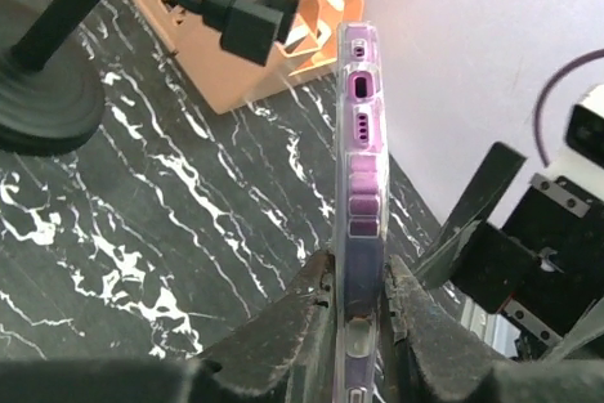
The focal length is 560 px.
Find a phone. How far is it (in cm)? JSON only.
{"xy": [359, 120], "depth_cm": 12.4}
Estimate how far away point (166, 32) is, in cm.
48.9
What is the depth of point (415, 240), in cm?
70.9
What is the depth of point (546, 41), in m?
0.726
